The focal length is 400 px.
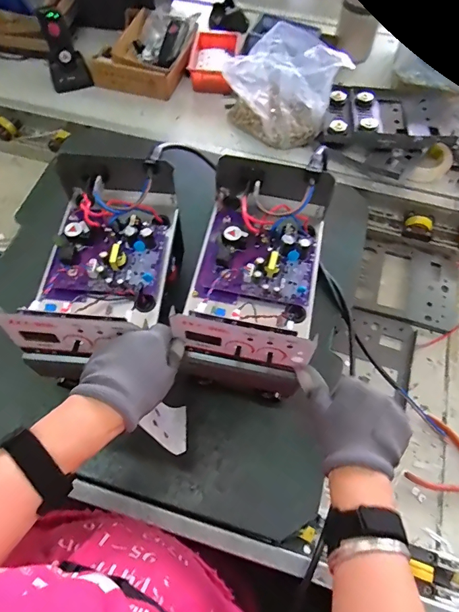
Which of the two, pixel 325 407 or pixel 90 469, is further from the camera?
pixel 90 469

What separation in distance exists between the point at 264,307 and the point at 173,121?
1.792ft

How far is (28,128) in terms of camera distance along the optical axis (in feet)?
2.814

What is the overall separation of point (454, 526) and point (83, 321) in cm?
57.6

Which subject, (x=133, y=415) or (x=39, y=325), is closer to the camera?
(x=133, y=415)

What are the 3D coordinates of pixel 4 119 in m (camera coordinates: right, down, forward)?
(-0.470, -0.390, 0.831)

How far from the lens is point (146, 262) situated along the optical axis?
488 millimetres

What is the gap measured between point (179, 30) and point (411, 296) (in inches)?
29.39

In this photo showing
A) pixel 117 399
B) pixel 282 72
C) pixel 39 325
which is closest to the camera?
pixel 117 399

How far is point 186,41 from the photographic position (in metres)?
0.862

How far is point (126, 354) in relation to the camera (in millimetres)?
370

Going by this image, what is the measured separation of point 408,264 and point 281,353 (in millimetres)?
448

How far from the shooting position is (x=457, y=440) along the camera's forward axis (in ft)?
1.995

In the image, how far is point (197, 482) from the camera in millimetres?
507

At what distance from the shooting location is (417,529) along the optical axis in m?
0.564

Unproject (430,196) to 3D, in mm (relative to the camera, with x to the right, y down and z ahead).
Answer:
(370, -201, 735)

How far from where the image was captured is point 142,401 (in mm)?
362

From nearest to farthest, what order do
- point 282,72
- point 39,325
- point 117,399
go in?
point 117,399 < point 39,325 < point 282,72

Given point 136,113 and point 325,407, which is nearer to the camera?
point 325,407

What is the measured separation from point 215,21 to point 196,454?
980 mm

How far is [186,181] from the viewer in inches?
29.15

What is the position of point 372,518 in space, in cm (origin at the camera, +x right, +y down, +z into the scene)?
(11.3, 16.7, 31.5)

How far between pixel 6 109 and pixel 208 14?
540 mm
